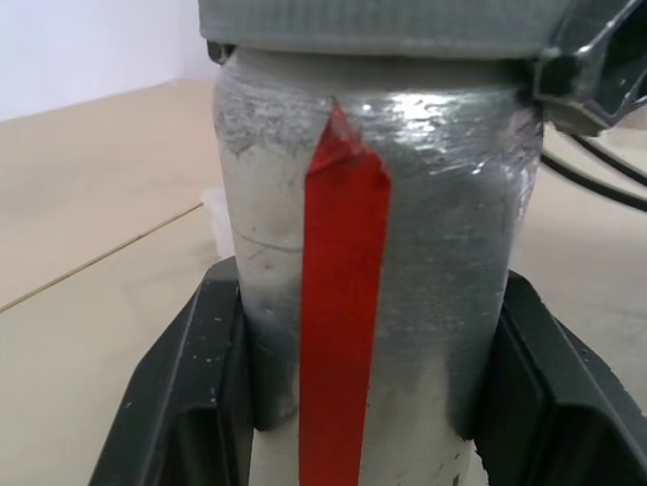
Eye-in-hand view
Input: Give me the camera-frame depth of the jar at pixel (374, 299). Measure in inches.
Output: 2.4 in from the camera.
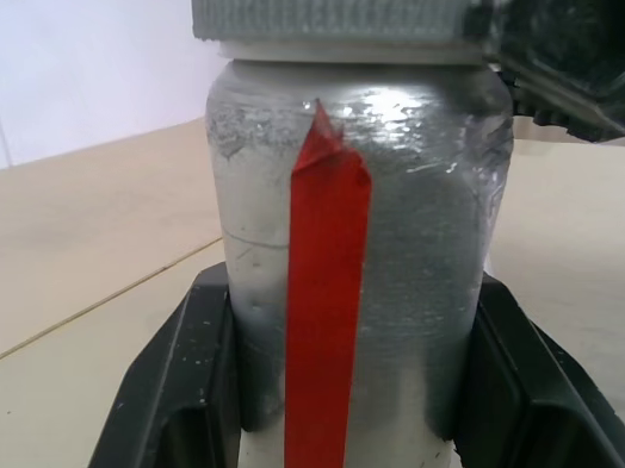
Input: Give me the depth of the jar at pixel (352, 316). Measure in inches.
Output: 2.3 in from the camera.
